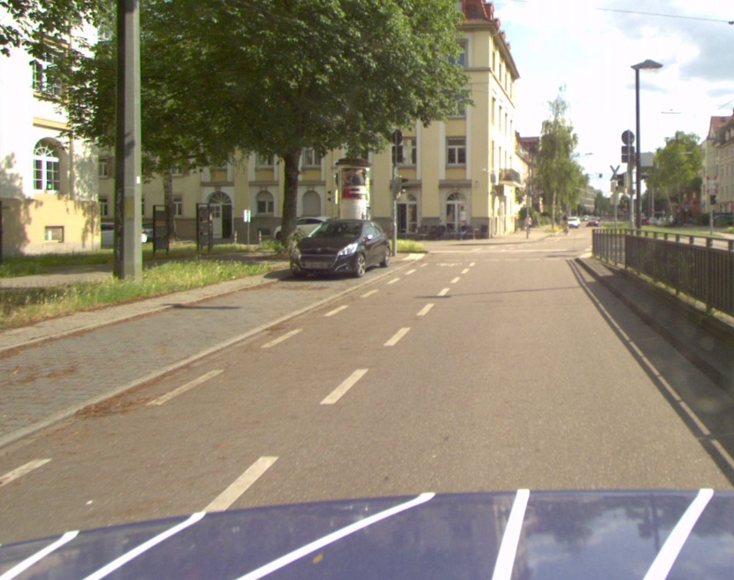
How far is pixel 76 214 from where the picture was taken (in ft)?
92.8

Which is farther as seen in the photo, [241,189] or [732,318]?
[241,189]

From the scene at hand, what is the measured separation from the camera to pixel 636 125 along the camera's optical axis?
33.2 ft

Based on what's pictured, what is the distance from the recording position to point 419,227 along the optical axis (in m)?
37.1

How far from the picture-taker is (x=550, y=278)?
1301 cm

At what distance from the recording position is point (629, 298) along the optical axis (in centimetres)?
873

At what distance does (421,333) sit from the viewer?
806cm

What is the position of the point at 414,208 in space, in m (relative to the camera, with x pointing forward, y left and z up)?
(43.47, -4.06, 6.44)

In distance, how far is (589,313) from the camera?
8380 mm

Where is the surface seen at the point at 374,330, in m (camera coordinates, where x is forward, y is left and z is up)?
(8.54, -0.21, -0.59)

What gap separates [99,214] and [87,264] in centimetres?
867

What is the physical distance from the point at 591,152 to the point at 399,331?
52.5 meters

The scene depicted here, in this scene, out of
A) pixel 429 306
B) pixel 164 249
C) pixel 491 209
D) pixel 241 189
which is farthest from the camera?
pixel 241 189

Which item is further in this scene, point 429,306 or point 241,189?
point 241,189

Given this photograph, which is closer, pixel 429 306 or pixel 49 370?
pixel 49 370

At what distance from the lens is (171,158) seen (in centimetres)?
2180

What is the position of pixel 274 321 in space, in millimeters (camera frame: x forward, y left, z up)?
(9709, 1316, -462)

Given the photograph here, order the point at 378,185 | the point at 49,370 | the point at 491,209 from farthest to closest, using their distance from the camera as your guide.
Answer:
1. the point at 378,185
2. the point at 491,209
3. the point at 49,370

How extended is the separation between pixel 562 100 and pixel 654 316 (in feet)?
179

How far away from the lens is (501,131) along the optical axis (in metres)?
41.4

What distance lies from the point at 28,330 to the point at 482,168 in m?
31.8

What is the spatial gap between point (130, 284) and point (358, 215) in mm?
14232

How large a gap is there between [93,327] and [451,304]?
5.48 m
